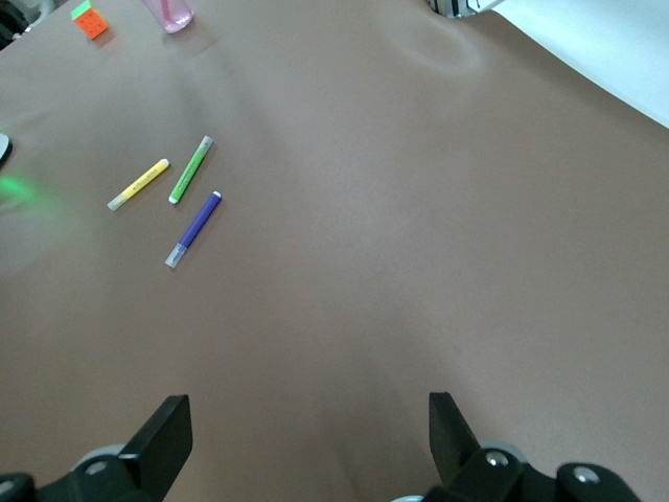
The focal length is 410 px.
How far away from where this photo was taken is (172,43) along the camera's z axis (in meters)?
0.929

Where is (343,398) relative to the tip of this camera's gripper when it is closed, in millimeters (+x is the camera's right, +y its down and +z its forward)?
(17, 93, 257)

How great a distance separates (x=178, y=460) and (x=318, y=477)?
29.9cm

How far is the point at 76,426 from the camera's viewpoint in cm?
53.1

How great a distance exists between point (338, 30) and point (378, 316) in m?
0.539

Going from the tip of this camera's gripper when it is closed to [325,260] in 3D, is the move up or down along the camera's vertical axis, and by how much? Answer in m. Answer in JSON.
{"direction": "up", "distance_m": 0.049}

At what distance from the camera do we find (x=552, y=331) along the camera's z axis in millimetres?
378

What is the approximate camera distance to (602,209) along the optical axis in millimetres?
411

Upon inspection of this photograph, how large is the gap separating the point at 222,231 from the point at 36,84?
3.164 feet

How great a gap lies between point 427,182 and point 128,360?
46.4 cm

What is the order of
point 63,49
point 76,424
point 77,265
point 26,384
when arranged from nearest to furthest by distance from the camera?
point 76,424, point 26,384, point 77,265, point 63,49

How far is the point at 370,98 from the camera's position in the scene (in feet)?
1.991

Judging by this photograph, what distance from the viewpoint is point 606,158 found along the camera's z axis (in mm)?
433

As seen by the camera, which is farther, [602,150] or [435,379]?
[602,150]

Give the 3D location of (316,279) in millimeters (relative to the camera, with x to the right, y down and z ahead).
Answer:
(-26, 33, 499)

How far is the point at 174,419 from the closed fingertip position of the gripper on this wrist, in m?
0.053

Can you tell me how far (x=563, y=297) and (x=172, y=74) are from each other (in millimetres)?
856

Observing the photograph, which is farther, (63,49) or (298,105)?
(63,49)

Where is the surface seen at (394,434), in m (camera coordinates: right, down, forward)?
(0.055, 0.175, 0.388)

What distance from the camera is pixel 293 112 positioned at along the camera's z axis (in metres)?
0.659

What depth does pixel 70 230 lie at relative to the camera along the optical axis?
740mm

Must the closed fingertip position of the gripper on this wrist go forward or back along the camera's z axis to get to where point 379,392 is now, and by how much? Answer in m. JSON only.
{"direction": "forward", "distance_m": 0.247}

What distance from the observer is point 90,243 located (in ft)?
2.294

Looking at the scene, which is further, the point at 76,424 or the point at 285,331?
the point at 76,424

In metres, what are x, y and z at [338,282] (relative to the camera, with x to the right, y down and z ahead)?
(0.001, 0.036, 0.486)

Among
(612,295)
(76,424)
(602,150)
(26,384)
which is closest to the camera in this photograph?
(612,295)

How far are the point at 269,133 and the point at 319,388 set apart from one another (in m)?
0.416
